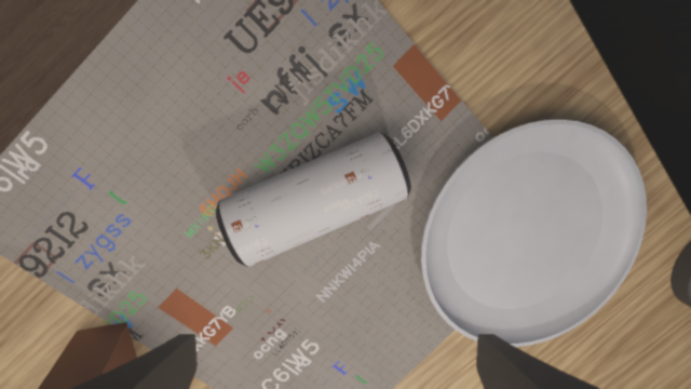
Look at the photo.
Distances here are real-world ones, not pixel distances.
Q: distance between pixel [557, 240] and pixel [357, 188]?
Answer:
Around 22 cm.
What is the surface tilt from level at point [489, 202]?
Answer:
Around 0°.
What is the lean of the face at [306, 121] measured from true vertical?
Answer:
Around 90°.
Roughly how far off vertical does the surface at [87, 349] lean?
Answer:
Around 0°.
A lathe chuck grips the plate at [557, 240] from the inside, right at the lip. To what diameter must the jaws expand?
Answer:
Around 20 cm.
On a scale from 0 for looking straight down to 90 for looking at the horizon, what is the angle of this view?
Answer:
Around 20°.
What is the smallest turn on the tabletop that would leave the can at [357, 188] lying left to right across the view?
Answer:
Around 21°.
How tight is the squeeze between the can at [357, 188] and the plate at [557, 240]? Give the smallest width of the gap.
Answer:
Around 3 cm.
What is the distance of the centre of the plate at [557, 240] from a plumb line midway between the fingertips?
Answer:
Around 22 cm.
